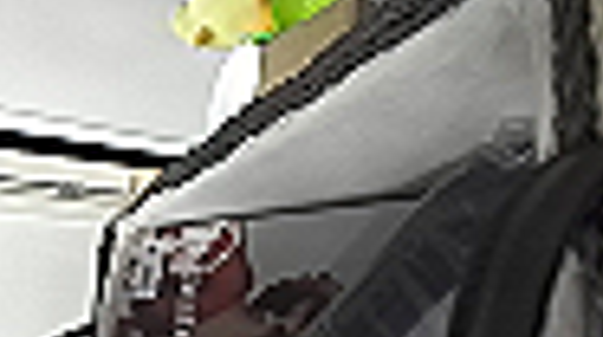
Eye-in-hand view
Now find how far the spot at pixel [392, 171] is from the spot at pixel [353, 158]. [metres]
about 0.021 m
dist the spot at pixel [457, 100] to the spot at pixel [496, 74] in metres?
about 0.023 m
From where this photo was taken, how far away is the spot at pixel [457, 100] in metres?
about 0.237 m
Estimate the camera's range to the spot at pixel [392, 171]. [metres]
about 0.289 m
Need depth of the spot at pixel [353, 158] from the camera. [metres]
about 0.290 m
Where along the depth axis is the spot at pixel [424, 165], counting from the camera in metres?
about 0.277 m
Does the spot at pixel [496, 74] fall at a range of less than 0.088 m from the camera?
no
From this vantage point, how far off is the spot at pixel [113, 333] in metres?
about 0.405 m
